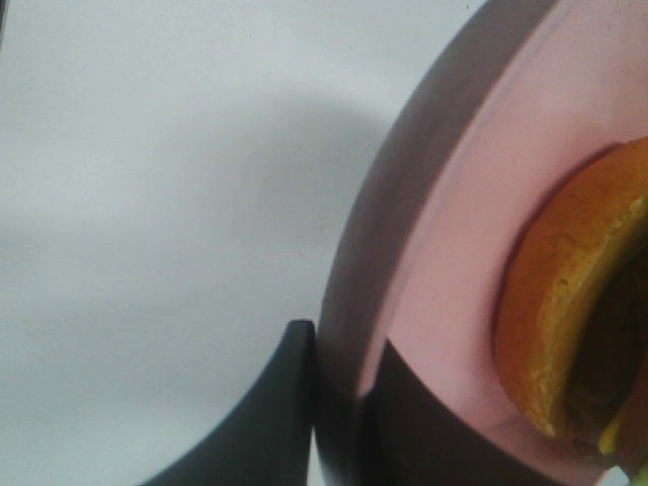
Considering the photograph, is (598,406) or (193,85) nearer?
(598,406)

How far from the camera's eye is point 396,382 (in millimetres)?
88

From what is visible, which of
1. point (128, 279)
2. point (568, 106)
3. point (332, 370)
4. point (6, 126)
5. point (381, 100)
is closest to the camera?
point (332, 370)

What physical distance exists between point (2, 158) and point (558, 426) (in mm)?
219

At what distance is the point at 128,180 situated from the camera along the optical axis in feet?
0.761

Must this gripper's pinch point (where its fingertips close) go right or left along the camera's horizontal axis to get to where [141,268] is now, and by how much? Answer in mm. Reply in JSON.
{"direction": "left", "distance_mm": 88}

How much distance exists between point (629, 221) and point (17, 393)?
244 mm

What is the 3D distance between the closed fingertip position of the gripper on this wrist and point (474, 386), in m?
0.059

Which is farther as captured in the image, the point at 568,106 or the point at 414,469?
the point at 568,106

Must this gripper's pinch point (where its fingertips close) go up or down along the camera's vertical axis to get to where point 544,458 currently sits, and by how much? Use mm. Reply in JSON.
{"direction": "down", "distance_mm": 46}

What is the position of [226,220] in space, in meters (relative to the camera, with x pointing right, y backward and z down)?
(-0.052, -0.266, -0.002)

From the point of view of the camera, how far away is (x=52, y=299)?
8.76 inches

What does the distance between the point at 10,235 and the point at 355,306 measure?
18.0cm

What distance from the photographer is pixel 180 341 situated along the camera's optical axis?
0.878ft

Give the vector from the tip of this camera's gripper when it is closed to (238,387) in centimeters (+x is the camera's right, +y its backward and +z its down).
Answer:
(-5.1, -18.0, 6.5)

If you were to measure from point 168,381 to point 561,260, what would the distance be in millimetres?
210

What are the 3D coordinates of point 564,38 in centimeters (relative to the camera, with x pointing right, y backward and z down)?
(5.8, -12.4, -4.5)

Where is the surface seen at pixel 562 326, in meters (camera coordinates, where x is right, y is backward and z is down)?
(0.064, -0.138, 0.028)

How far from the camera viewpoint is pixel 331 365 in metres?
0.089

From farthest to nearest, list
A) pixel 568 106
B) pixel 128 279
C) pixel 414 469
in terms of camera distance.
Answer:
pixel 128 279, pixel 568 106, pixel 414 469

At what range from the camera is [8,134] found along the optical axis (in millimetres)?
201

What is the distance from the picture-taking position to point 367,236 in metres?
0.086

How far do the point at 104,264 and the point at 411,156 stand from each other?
0.622 ft

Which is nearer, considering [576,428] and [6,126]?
[576,428]

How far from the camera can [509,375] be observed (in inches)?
5.92

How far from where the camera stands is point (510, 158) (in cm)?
13.5

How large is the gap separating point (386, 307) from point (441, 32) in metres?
0.291
